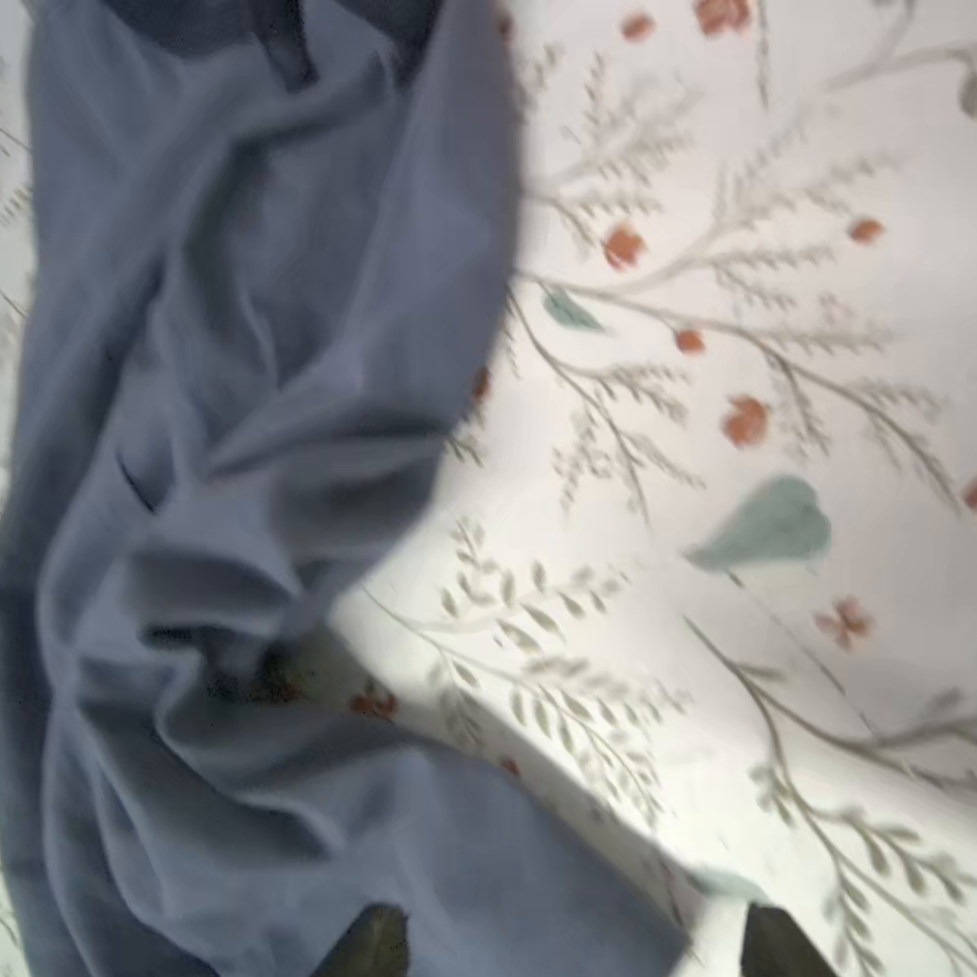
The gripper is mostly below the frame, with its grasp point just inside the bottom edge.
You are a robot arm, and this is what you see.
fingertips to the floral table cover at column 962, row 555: 10.9 centimetres
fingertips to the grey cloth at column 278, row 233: 19.8 centimetres
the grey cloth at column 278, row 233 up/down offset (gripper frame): up: 8.3 centimetres
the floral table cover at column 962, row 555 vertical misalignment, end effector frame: up: 2.7 centimetres
